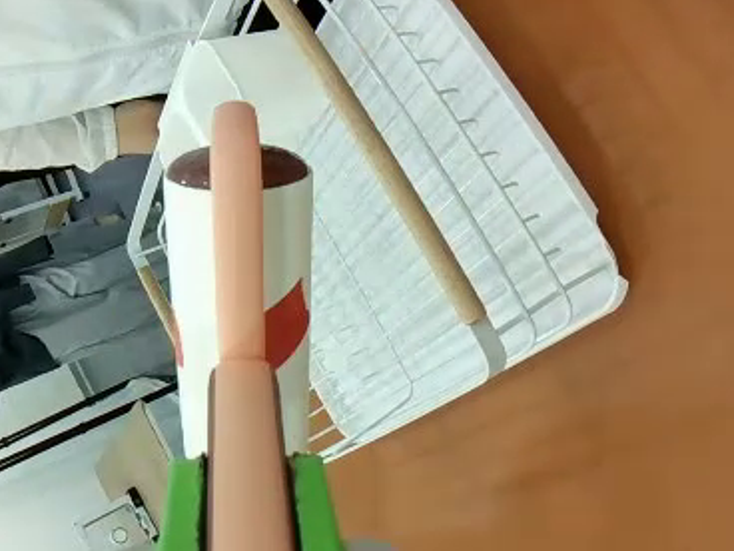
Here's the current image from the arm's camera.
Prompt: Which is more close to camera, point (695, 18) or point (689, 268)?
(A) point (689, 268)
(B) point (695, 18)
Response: (B) point (695, 18)

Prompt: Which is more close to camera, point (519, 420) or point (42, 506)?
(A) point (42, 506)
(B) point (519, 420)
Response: (B) point (519, 420)

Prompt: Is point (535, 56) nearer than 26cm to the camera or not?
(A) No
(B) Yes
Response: (A) No

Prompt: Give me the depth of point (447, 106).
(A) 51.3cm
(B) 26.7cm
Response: (A) 51.3cm

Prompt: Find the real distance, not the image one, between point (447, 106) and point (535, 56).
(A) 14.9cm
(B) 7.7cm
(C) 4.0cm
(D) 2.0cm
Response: (B) 7.7cm

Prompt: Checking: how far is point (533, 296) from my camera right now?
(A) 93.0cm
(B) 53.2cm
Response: (B) 53.2cm

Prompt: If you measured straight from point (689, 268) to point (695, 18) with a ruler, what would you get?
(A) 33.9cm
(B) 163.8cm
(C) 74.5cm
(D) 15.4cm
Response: (D) 15.4cm

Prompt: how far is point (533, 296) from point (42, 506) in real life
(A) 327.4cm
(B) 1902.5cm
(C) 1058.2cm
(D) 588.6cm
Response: (A) 327.4cm

